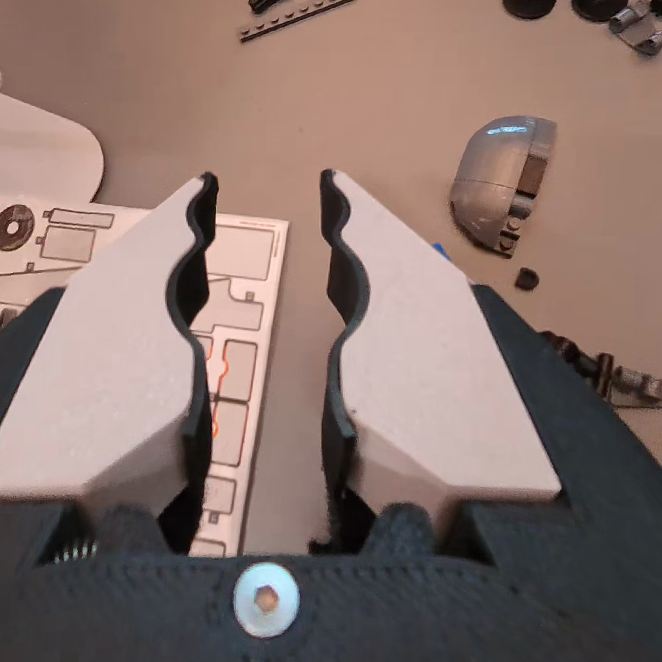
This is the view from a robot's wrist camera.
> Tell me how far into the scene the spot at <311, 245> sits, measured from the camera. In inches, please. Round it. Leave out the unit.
9
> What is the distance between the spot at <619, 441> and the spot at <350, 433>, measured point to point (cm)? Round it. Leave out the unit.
3
